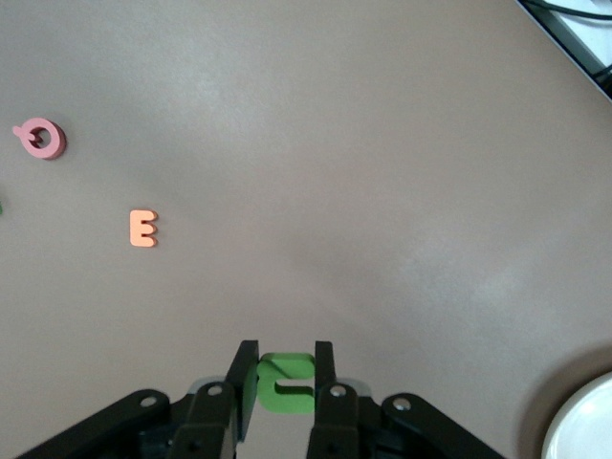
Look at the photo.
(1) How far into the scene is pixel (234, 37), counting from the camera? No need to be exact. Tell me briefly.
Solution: From where the picture was taken, pixel (234, 37) is about 30 centimeters away.
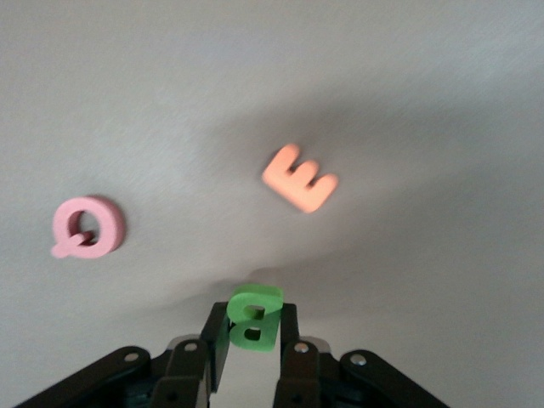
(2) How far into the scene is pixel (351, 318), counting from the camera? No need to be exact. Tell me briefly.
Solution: From where the picture was taken, pixel (351, 318) is about 18 centimeters away.
